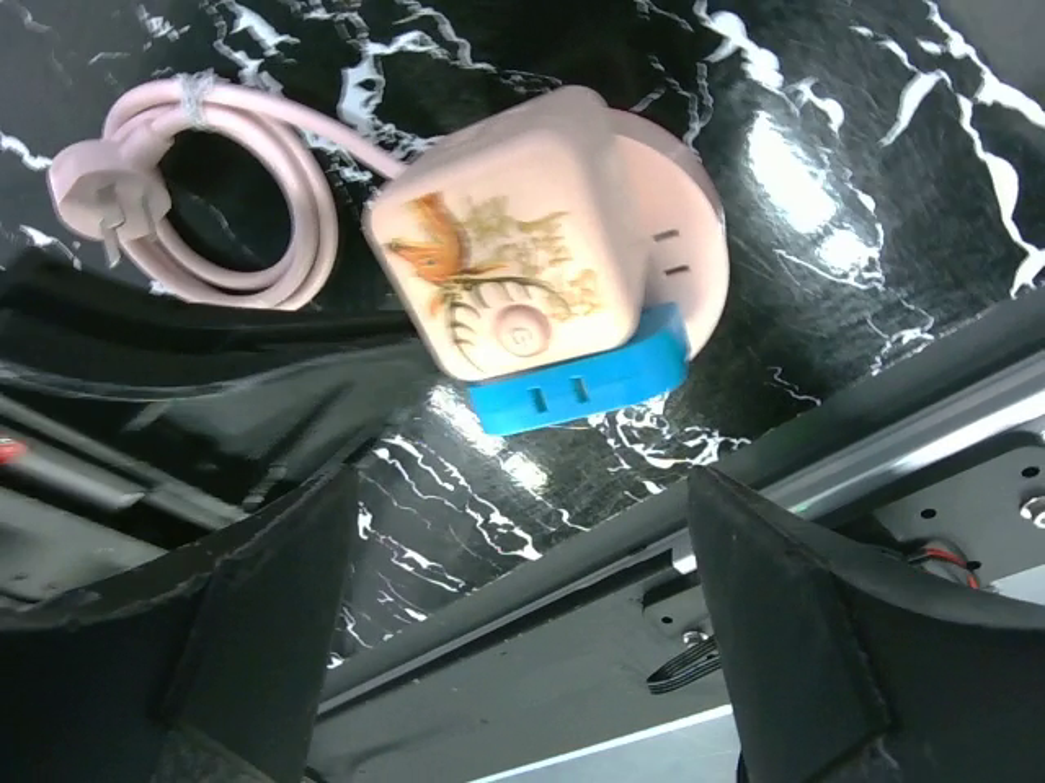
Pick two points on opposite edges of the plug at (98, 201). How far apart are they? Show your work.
True size ≈ 3.4 cm
Edge pixels: (73, 230), (133, 163)
Size in the image = √((133 - 73)² + (230 - 163)²) = 90 px
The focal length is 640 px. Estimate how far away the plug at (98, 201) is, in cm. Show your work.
Distance from the camera = focal length × true size / size in the image = 640 × 3.4 / 90 = 24.2 cm
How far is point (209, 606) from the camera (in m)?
0.08
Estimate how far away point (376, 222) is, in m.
0.16
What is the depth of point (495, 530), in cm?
34.6
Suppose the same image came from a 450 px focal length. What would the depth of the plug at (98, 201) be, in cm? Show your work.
Distance from the camera = focal length × true size / size in the image = 450 × 3.4 / 90 = 17.0 cm
